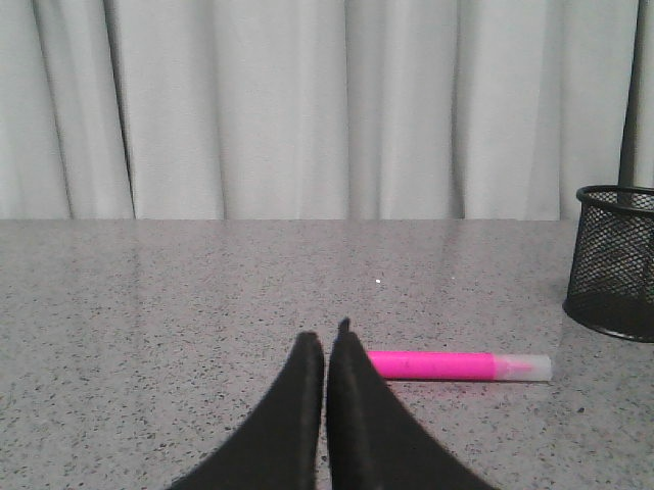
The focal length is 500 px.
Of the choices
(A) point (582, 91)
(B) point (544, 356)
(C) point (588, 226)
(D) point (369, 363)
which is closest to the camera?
(D) point (369, 363)

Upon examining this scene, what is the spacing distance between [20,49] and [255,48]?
24.8 cm

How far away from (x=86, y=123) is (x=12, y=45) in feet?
0.34

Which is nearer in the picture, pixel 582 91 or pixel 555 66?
pixel 555 66

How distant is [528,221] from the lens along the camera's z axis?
0.66m

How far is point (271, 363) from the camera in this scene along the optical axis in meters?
0.32

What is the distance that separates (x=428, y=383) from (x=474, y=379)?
2.8 cm

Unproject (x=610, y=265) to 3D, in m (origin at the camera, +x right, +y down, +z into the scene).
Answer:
(0.202, 0.029, 0.362)

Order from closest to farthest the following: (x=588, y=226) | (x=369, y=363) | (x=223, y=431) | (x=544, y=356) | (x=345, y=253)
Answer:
1. (x=369, y=363)
2. (x=223, y=431)
3. (x=544, y=356)
4. (x=588, y=226)
5. (x=345, y=253)

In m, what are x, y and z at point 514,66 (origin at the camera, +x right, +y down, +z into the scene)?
(0.224, -0.189, 0.608)

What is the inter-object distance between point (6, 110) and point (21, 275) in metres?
0.21

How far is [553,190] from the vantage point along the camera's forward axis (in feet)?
2.19

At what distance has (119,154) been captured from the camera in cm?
58.7

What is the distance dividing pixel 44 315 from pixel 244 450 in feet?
1.21

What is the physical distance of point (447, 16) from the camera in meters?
0.60

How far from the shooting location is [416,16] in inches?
22.51

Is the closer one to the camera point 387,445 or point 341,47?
point 387,445

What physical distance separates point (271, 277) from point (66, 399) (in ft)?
0.67

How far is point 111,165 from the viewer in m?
0.59

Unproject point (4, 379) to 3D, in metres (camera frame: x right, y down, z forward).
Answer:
(-0.191, 0.092, 0.301)

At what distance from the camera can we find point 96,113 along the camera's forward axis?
1.853 ft

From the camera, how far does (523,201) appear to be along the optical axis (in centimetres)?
66.1
